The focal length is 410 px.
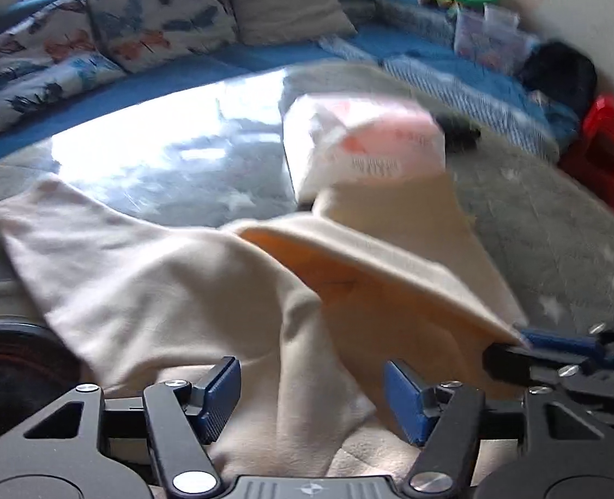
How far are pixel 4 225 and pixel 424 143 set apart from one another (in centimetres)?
33.9

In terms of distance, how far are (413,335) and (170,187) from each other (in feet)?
0.735

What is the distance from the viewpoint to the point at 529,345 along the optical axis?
6.27 inches

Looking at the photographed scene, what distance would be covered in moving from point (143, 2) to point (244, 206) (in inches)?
60.89

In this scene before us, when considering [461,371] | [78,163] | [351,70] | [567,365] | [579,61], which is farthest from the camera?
[579,61]

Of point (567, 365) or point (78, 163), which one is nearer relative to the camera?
point (567, 365)

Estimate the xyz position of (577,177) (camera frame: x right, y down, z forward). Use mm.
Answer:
(1206, -338, 1504)

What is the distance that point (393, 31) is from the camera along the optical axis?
196.1cm

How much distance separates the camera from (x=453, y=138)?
16.32 inches

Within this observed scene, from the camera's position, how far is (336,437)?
0.144 metres

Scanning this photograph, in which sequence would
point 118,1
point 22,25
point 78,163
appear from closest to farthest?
1. point 78,163
2. point 22,25
3. point 118,1

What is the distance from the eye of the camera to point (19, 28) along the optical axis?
1.057 m

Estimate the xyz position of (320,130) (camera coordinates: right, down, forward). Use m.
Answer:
(0.010, -0.087, 0.288)

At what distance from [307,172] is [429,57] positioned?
5.607 feet

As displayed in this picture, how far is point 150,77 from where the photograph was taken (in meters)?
1.301

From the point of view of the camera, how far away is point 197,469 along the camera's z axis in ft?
0.207

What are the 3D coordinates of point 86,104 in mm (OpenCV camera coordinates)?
(-718, -479, 1124)

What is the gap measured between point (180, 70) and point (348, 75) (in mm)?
1082

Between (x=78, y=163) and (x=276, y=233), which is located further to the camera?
(x=78, y=163)

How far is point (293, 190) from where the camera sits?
325 mm

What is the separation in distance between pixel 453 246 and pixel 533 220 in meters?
0.118

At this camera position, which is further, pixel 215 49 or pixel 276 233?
pixel 215 49

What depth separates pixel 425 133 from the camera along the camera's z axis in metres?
0.303
